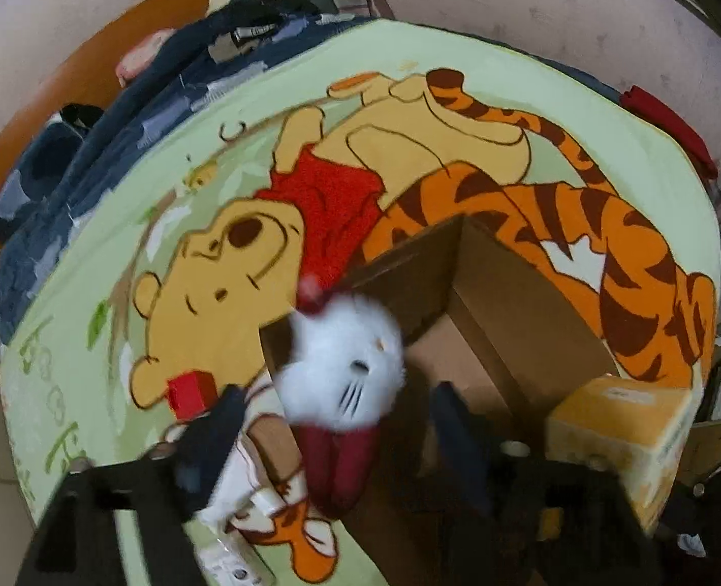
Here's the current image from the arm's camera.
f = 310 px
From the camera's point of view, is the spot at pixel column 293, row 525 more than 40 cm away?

no

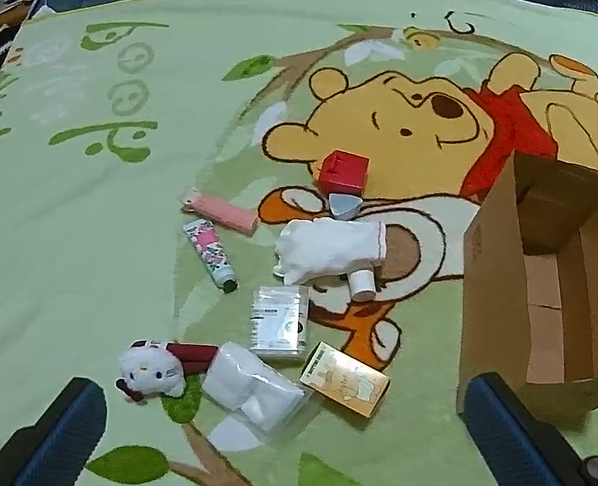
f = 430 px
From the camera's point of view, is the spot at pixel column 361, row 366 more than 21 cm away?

yes

